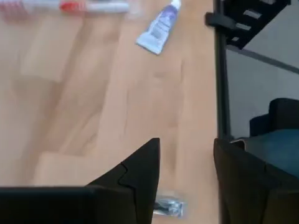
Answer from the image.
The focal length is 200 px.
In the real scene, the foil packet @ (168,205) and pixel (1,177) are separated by 157 mm, point to point.
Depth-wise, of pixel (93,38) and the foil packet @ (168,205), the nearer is the foil packet @ (168,205).
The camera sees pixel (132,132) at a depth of 234 mm.
